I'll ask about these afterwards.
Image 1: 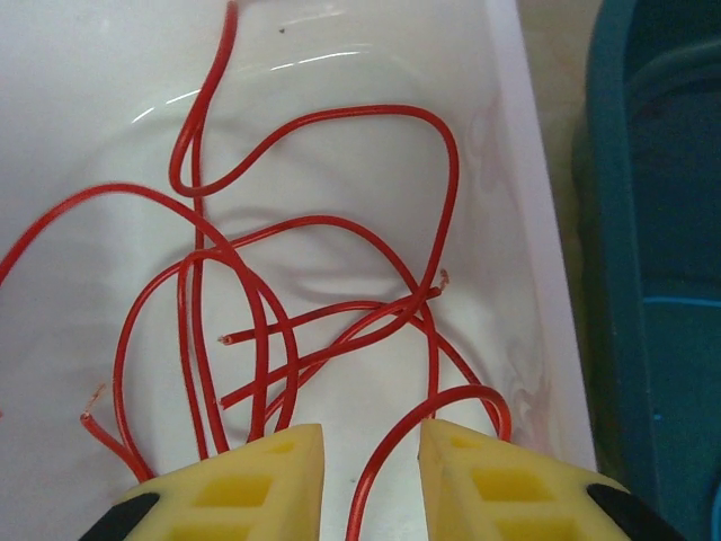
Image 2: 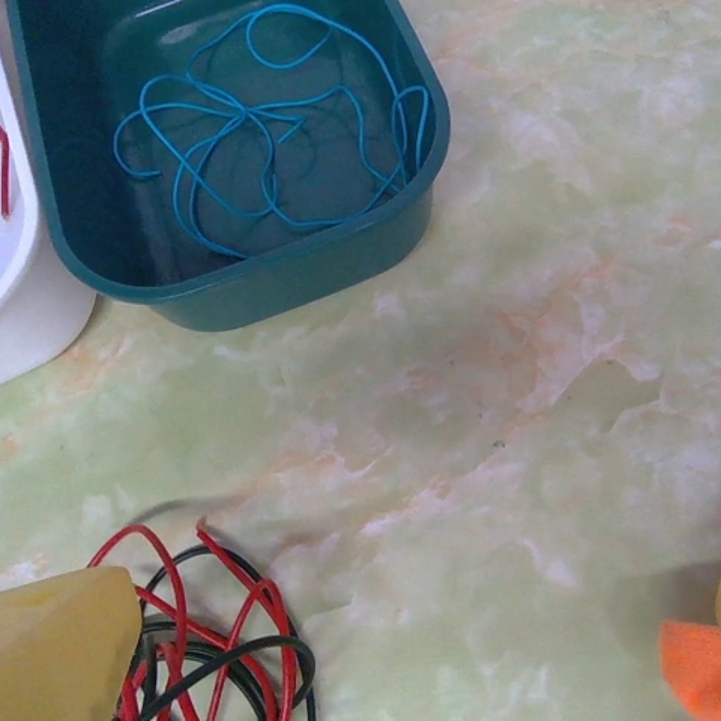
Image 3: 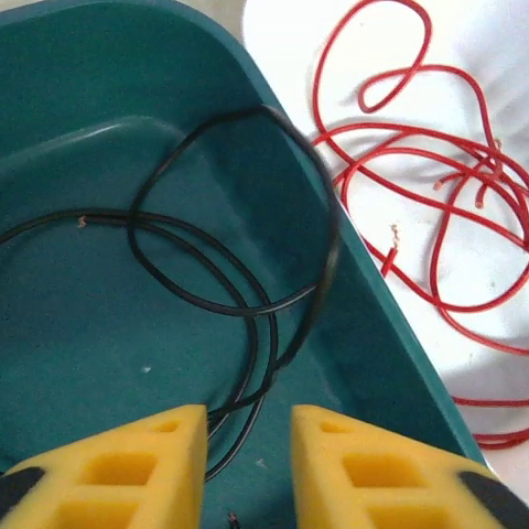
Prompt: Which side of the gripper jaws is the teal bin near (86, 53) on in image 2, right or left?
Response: Left

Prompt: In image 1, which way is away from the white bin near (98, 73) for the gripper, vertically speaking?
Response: Down

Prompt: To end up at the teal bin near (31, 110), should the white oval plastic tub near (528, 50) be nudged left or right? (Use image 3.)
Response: Left

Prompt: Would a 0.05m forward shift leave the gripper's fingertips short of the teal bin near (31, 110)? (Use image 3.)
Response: Yes

